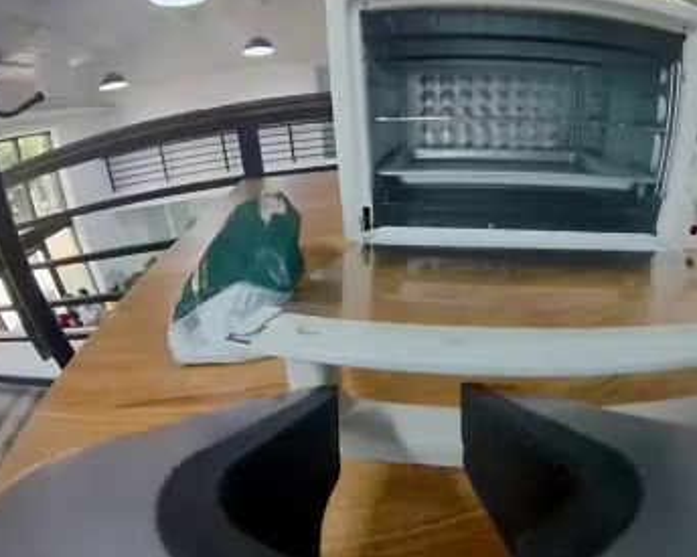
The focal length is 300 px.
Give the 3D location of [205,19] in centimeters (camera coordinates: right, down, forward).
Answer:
(-275.3, -444.1, 415.6)

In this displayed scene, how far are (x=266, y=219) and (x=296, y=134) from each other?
6620 millimetres

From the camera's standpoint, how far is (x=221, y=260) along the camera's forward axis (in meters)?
0.260

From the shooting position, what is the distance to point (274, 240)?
21.9 centimetres

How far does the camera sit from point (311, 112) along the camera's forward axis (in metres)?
0.842

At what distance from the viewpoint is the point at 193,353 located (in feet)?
0.664

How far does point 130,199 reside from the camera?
0.970m

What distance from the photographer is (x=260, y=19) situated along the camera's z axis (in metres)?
4.341

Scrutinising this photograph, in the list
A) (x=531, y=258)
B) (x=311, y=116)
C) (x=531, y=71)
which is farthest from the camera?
(x=311, y=116)

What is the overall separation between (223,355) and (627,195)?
0.415 meters

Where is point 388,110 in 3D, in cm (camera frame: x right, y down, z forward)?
(4.3, -20.2, 33.0)

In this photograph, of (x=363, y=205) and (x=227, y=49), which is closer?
(x=363, y=205)

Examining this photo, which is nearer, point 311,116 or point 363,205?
point 363,205

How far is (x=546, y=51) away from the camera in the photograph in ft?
0.843

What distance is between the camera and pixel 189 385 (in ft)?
0.649

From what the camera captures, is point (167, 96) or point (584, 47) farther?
point (167, 96)

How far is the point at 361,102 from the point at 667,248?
350 mm

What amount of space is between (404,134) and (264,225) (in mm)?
323

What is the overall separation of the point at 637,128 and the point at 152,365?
0.530m

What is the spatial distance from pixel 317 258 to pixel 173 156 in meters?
7.019

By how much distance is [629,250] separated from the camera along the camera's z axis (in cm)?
22.4

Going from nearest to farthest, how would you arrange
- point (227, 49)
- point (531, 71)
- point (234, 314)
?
point (234, 314), point (531, 71), point (227, 49)

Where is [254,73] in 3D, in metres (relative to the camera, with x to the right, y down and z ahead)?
(-1.950, -3.847, 5.083)
